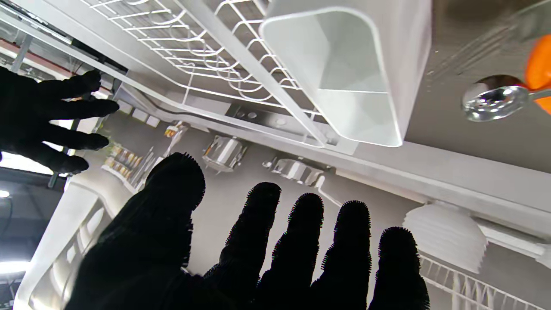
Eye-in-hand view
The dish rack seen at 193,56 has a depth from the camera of 43.1 cm.
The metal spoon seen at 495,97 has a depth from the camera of 14.1 cm.
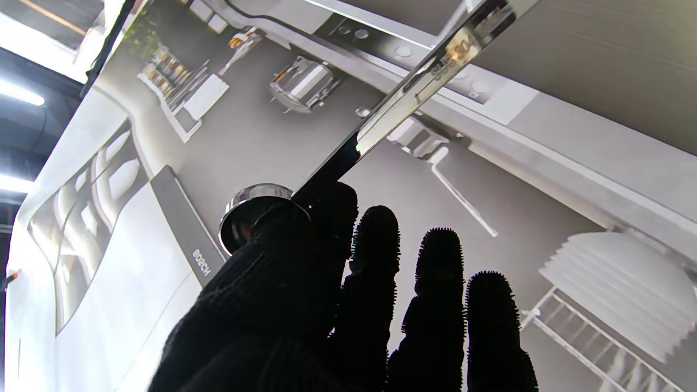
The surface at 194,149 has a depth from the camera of 55.7 cm.
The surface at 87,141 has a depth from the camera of 80.4 cm.
